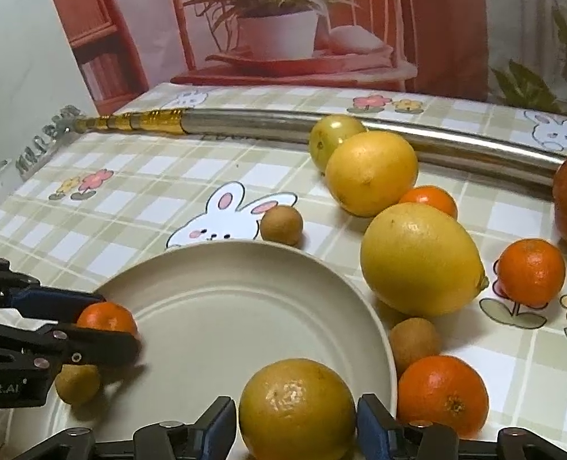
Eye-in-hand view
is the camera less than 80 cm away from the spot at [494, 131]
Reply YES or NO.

YES.

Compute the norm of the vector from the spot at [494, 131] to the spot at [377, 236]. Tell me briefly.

Estimated: 23.0 cm.

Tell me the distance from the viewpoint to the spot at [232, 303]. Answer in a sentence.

That's 23.5 cm.

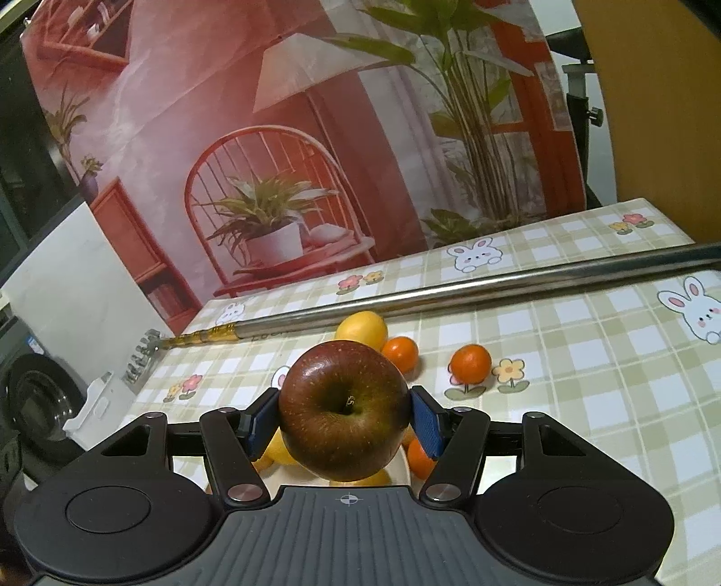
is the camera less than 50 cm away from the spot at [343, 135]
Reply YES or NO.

NO.

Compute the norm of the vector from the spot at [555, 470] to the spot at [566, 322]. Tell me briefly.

Estimated: 28.6 cm.

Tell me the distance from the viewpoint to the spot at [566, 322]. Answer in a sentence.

That's 28.3 cm.

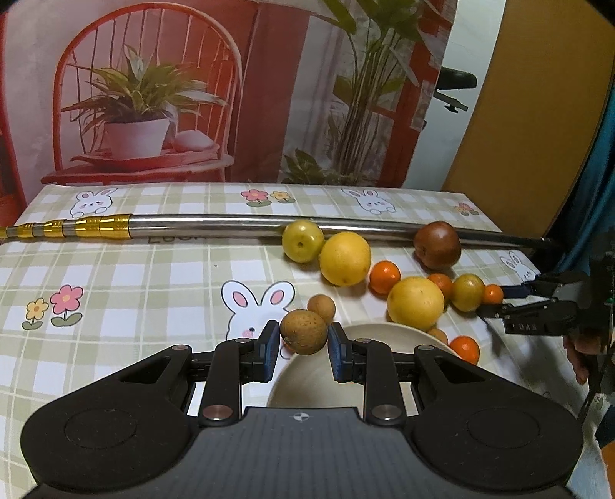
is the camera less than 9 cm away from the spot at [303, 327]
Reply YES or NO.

NO.

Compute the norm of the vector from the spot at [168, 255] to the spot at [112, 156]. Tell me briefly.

Estimated: 37.9 cm.

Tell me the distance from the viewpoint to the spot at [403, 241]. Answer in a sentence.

That's 40.1 cm.

